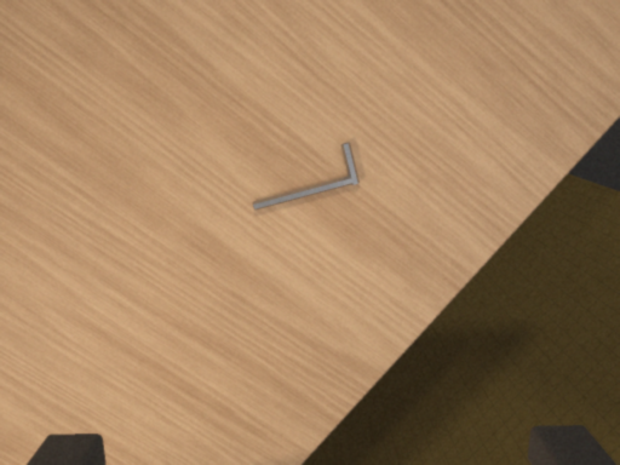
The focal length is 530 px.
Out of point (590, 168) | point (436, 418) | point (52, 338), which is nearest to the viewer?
point (52, 338)

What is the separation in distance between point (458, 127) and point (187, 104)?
19.0 centimetres

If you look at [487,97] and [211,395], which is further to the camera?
[211,395]

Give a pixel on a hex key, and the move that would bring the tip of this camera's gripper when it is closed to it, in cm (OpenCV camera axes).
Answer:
[316,188], offset (0.3, -7.0, 28.2)

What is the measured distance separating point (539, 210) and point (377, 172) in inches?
32.41

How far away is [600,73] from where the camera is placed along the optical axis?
0.370 m

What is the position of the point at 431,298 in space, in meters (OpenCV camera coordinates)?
(0.094, 0.051, 0.413)

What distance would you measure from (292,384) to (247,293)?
0.086 metres

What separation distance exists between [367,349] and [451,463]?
20.99 inches

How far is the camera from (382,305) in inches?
16.26

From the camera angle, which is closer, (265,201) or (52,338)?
(265,201)

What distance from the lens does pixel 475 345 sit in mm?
985

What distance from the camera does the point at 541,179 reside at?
0.390 meters

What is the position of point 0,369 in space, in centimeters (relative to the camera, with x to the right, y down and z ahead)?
(-24.2, 10.7, 41.7)

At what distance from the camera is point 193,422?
17.16 inches

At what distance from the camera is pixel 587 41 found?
1.194ft

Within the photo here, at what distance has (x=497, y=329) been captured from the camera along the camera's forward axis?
960 mm

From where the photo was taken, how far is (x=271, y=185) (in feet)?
1.260
